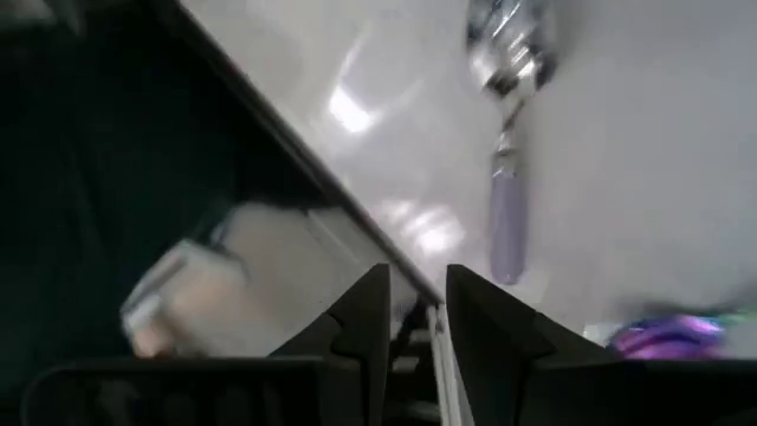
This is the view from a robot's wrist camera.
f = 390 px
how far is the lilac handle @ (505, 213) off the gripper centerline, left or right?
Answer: right 5.0cm
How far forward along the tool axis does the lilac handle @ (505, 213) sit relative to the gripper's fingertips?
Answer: approx. 8.8cm
